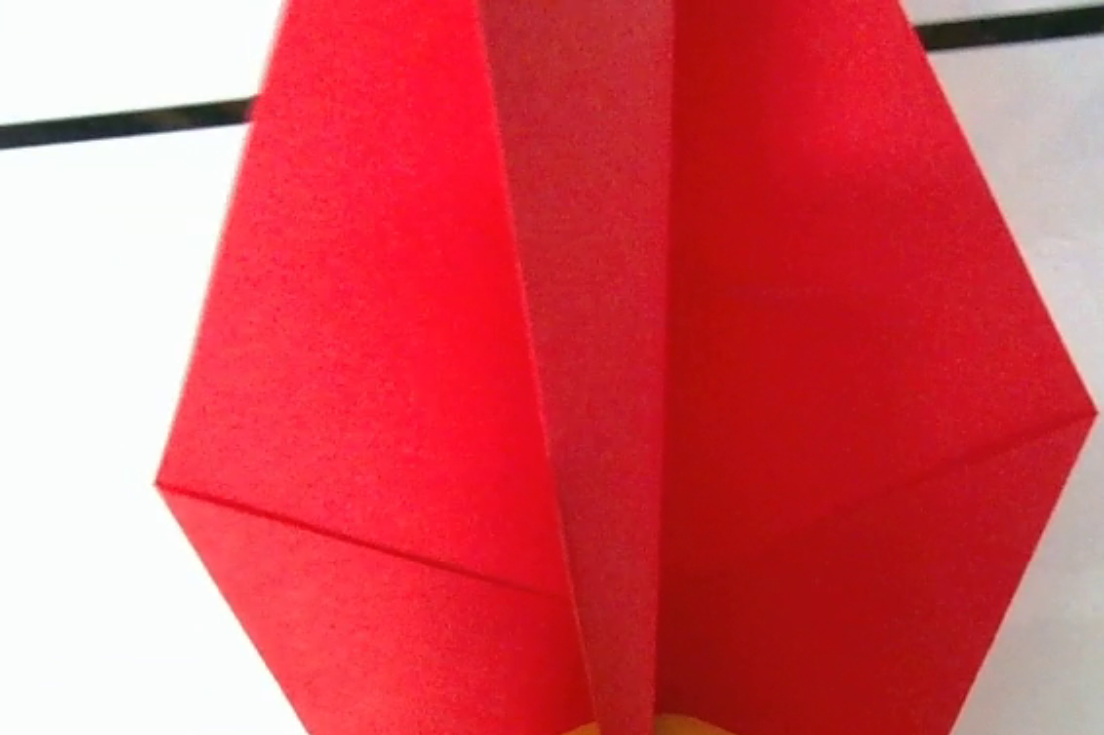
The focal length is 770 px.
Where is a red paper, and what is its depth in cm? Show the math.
Pixel: (790, 398)
Edges: (172, 432), (1083, 432)
Span in the image = 1083 − 172 = 911 px
Physical span ≈ 11.3 cm
Depth = focal length × physical span ÷ span in the image = 770 × 11.3 ÷ 911 = 9.6 cm
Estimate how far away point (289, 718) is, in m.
0.109
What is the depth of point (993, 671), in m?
0.096
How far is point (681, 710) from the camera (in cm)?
9.6
